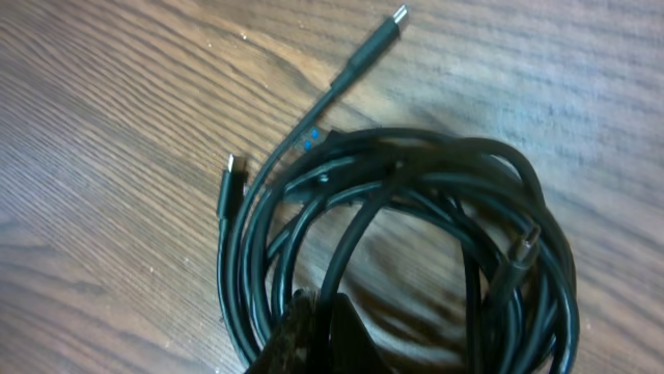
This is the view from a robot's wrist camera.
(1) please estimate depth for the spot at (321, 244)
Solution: I'd say 15.3 cm.
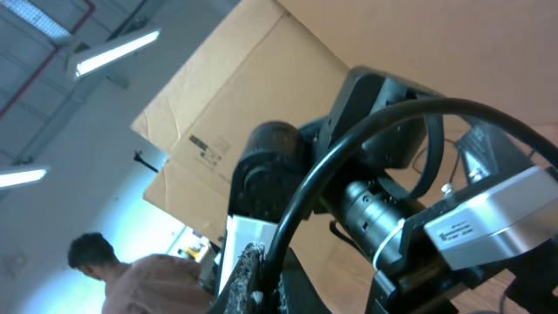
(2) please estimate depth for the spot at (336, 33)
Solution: I'd say 86.0 cm.
